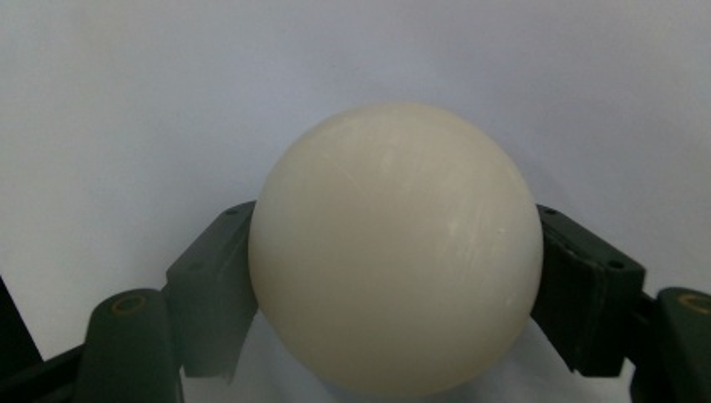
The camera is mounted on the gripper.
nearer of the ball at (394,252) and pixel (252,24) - The ball at (394,252)
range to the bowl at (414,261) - Not in frame
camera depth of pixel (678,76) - 115 mm
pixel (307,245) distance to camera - 69 mm
